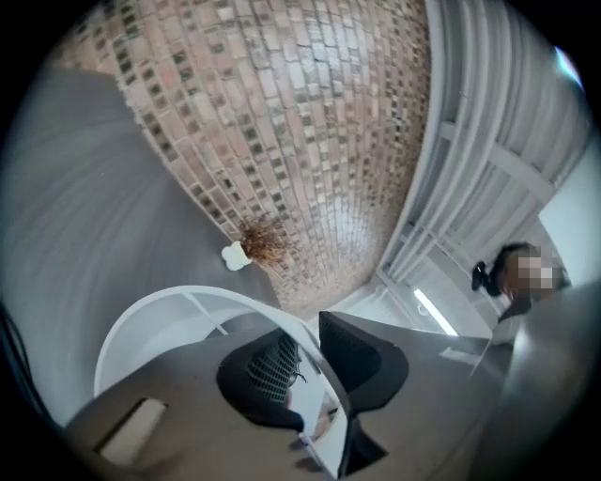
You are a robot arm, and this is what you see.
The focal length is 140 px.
The depth of the spot at pixel 426,225 is 1.4m.
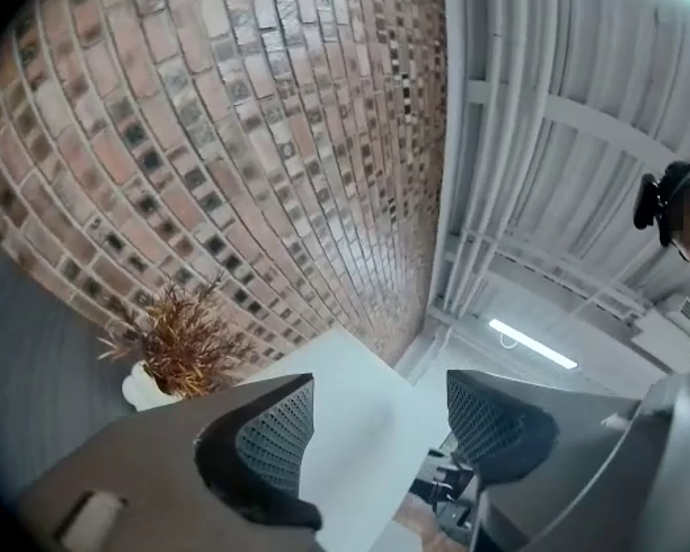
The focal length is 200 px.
The depth of the spot at pixel 475,266 is 1.8m.
